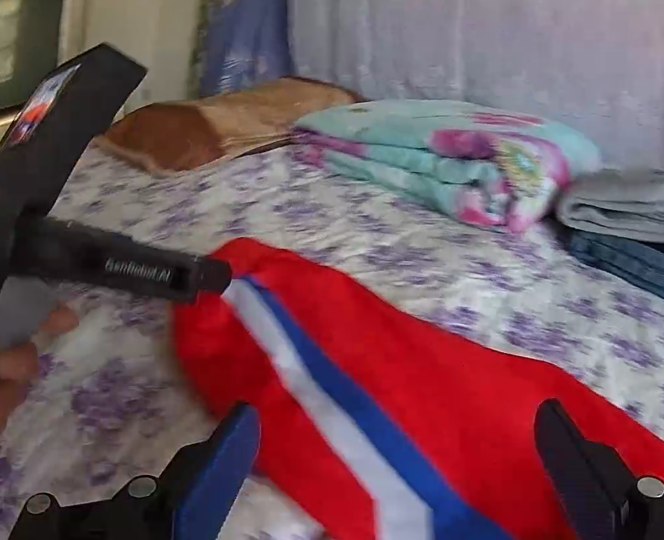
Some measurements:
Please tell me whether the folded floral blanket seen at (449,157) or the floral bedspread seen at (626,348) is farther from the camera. the folded floral blanket
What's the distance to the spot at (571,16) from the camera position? approximately 60.1 cm
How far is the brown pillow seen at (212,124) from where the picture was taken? approximately 65.5 cm
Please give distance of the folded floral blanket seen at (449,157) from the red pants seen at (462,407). approximately 38.1 cm
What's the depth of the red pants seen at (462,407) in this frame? approximately 22.2 cm
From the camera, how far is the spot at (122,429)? approximately 19.4 cm
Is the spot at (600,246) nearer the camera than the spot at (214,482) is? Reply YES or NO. NO
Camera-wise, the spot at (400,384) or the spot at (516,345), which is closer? the spot at (400,384)
